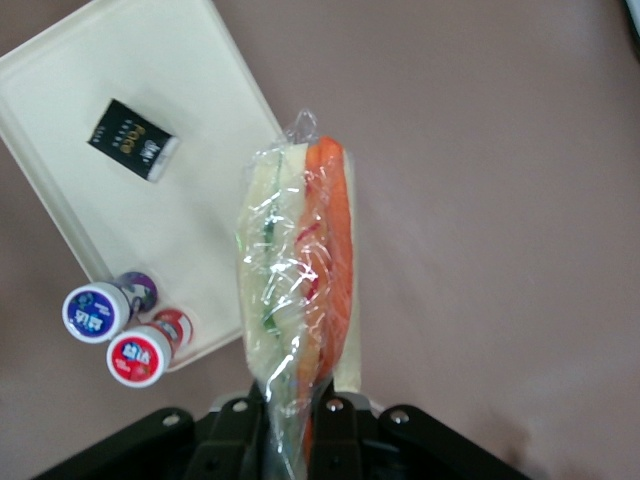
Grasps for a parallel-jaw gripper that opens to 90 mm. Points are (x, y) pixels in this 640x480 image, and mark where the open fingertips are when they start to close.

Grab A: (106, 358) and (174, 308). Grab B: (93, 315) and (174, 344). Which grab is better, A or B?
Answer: A

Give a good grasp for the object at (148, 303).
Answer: [[101, 353], [165, 302]]

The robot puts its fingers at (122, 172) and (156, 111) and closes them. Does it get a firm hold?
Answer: Yes

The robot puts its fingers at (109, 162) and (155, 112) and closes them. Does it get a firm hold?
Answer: Yes

